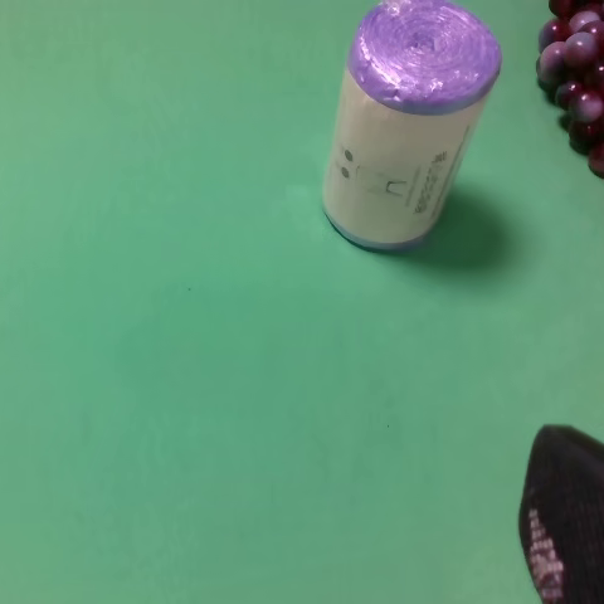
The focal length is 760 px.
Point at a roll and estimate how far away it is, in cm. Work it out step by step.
Location: (408, 126)
Edges: (340, 96), (465, 149)
Size in the image = sqrt((465 - 340)^2 + (149 - 96)^2) = 136 px
Actual size: about 6.2 cm
Depth = focal length * actual size / size in the image = 760 * 6.2 / 136 = 34.6 cm
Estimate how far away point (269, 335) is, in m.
0.386
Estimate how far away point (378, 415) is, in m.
0.364
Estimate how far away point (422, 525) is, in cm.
33.8
